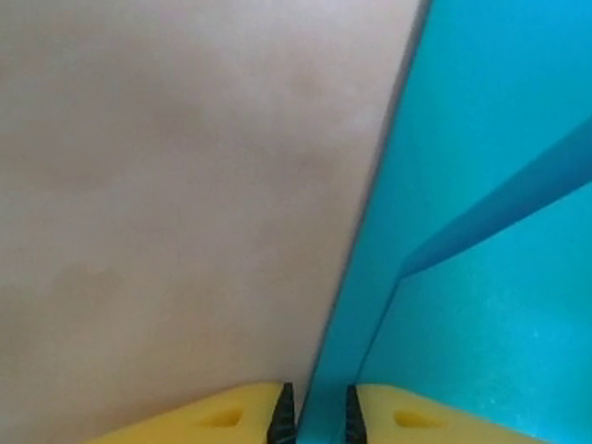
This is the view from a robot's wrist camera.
In camera coordinates, the surface at x=64, y=35 has a depth of 6.3 cm.
From the lens, the surface at x=434, y=293 is about 9.2 cm away.
The distance between the lens and the surface at x=331, y=166 is 8.2 cm.
